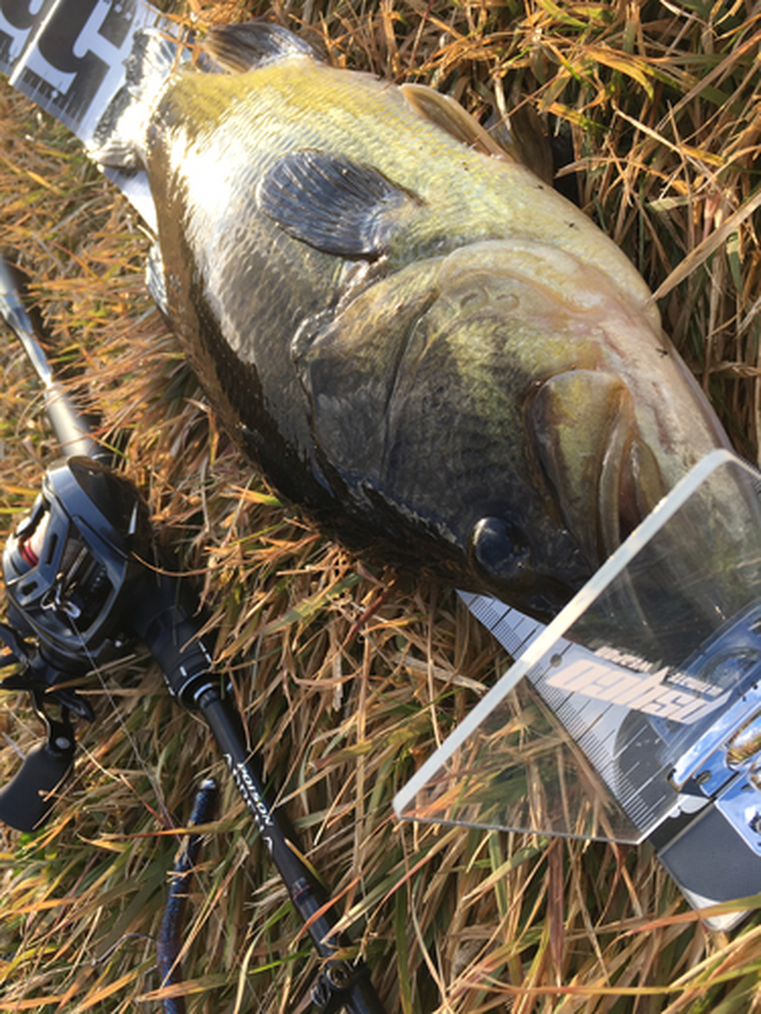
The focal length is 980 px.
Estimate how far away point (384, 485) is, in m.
0.521
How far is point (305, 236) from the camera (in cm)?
55.5
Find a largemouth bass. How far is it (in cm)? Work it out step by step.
Position in the image: (406, 315)
Edges: (132, 59), (626, 534)
Size in pixels = √((626 - 132)² + (534 - 59)²) = 685 px
Actual size ≈ 37.0 cm
Depth = focal length × actual size / size in pixels = 980 × 37.0 / 685 = 52.9 cm
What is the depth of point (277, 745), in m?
0.732
